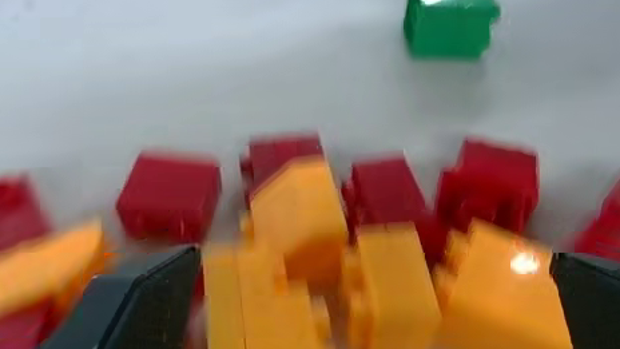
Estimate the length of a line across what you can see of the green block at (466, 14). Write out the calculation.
Physical size ≈ 4.4 cm
Edge pixels: (405, 14), (499, 14)
Apparent size = 499 - 405 = 94 px
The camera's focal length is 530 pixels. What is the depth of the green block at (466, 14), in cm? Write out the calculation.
Depth = focal length · physical size / apparent size = 530 · 4.4 / 94 = 24.8 cm
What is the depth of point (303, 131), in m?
0.223
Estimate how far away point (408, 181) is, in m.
0.183
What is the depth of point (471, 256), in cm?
15.2
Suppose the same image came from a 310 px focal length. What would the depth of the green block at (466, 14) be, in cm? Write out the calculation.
Depth = focal length · physical size / apparent size = 310 · 4.4 / 94 = 14.5 cm
